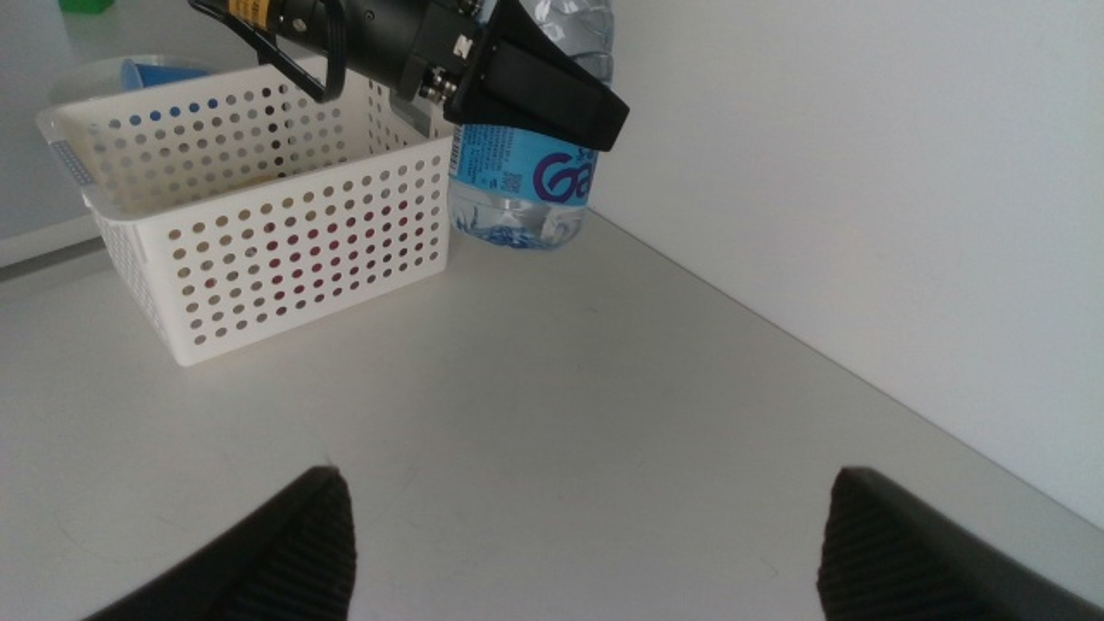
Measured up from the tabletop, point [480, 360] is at 0.000 meters.
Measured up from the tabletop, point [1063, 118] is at 0.258 meters.
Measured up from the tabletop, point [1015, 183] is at 0.210 meters.
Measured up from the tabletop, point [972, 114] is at 0.242 meters.
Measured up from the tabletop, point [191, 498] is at 0.000 meters.
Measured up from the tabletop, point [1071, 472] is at 0.027 meters.
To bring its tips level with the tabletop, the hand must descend 0.318 meters.
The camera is 0.414 meters above the tabletop.
